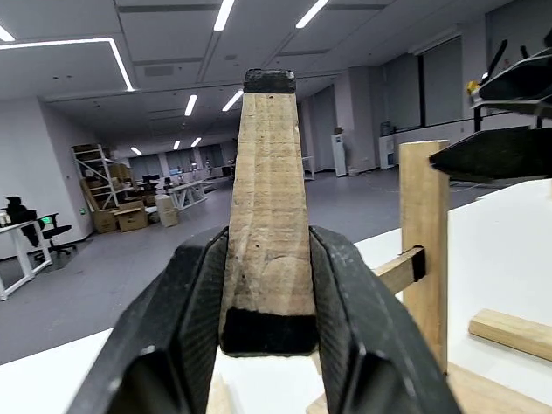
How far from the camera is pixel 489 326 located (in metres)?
0.295

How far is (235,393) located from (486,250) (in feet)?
1.701

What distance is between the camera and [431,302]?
24.0 centimetres

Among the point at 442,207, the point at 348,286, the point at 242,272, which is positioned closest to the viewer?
the point at 348,286

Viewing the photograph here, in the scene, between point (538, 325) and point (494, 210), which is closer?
point (538, 325)

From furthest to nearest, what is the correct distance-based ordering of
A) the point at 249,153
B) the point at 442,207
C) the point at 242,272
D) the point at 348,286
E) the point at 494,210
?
1. the point at 494,210
2. the point at 442,207
3. the point at 249,153
4. the point at 242,272
5. the point at 348,286

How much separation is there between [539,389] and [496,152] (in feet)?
0.819

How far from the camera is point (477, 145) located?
0.147 m

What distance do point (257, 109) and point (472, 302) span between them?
1.362 ft

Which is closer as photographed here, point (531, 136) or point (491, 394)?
point (531, 136)

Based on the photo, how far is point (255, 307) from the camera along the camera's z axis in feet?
0.271

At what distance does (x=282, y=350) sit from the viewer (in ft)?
0.252

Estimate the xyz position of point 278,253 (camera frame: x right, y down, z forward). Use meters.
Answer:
(0.001, 0.016, 0.091)

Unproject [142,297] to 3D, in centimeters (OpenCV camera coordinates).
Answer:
(-3.0, 2.1, 6.0)

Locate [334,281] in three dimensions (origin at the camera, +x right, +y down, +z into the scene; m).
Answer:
(0.014, 0.018, 0.063)

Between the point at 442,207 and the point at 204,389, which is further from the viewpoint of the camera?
the point at 442,207

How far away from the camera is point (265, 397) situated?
27.5 cm

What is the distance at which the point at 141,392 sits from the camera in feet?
0.165

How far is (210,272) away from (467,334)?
0.375 m

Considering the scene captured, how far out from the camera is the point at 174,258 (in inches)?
2.70

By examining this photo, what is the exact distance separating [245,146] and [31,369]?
519mm

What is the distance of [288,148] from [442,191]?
0.574ft

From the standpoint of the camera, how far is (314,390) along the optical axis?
27.4cm
